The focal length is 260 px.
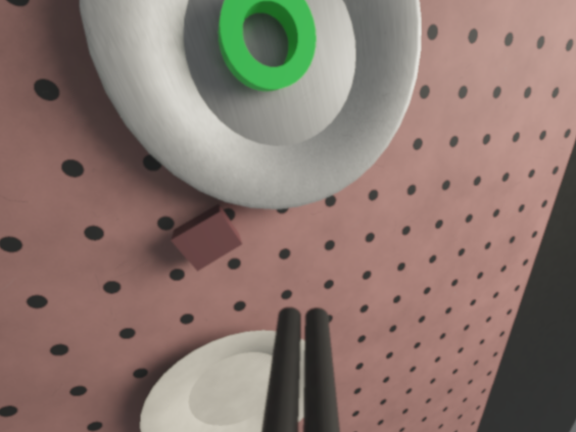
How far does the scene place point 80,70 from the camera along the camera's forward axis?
0.480 ft

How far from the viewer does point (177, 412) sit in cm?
23.8

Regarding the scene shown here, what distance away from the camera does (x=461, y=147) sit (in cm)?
24.0

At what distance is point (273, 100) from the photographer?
0.175 metres

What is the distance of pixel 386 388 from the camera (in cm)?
34.1

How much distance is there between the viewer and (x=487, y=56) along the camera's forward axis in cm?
21.5

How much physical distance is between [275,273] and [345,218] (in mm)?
78

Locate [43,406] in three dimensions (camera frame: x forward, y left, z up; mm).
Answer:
(209, 182, -143)

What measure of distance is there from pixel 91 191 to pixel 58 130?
0.037 metres

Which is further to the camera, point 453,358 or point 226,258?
point 453,358

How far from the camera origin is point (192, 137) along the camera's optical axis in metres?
0.162

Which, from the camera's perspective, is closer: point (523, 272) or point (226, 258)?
point (226, 258)

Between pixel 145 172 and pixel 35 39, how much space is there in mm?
79

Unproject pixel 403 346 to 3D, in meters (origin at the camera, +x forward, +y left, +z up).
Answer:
(0.321, -0.145, -0.162)

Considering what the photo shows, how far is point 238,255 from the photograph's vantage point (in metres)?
0.212

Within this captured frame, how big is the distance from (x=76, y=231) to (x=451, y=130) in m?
0.303

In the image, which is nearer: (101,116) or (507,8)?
(101,116)
